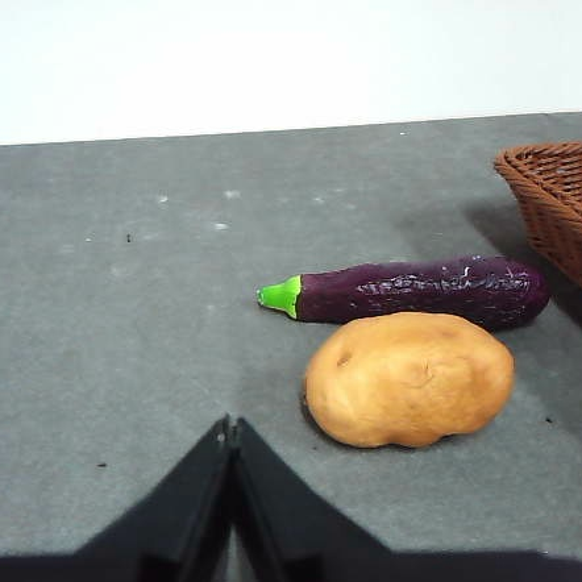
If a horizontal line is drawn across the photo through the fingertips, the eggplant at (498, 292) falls above it.
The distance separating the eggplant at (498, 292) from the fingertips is 11 inches.
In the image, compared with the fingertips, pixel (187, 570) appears lower.
